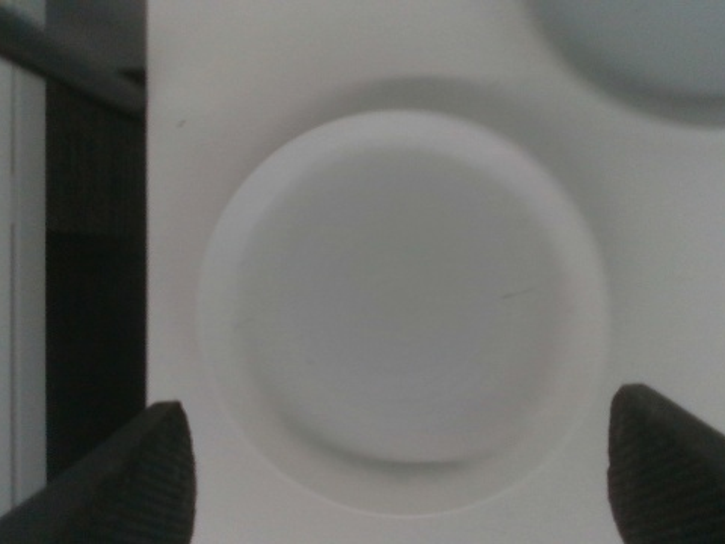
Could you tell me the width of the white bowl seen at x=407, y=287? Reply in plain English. Around 19.5 cm across.
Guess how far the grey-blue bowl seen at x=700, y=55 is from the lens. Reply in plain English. Around 32.3 cm.
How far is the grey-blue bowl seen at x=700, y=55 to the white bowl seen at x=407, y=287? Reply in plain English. 17.6 cm
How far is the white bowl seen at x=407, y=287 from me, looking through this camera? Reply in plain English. Its depth is about 33.2 cm.
